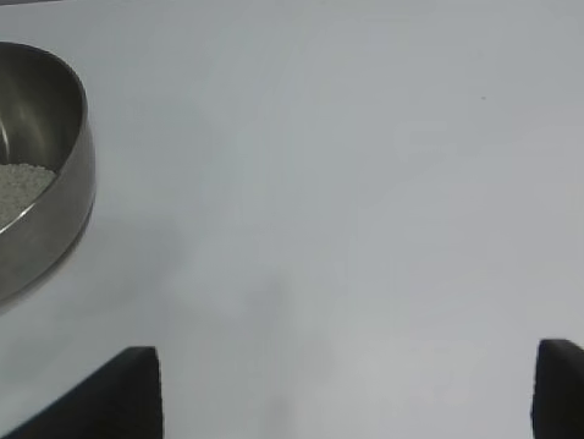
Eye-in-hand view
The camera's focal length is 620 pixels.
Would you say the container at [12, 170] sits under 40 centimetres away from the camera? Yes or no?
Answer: no
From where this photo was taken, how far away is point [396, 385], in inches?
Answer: Looks like 13.9 inches.
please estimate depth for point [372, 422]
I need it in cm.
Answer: 34.1 centimetres or so.
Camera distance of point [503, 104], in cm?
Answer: Looks like 50.5 centimetres.
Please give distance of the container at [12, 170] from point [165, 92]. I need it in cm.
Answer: Straight line: 13.8 centimetres.
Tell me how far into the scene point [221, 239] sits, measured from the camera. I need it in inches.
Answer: Around 17.2 inches.
